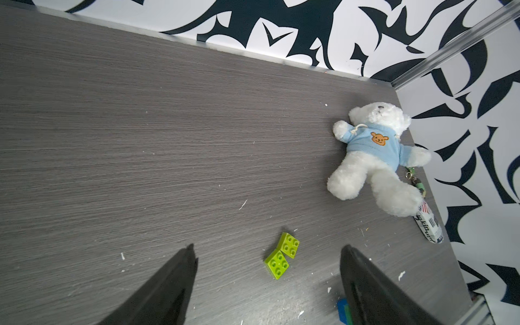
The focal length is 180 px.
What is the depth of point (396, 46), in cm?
57.5
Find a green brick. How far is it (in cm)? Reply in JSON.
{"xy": [275, 262], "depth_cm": 31.8}
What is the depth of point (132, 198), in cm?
28.2
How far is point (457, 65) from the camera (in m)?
0.596
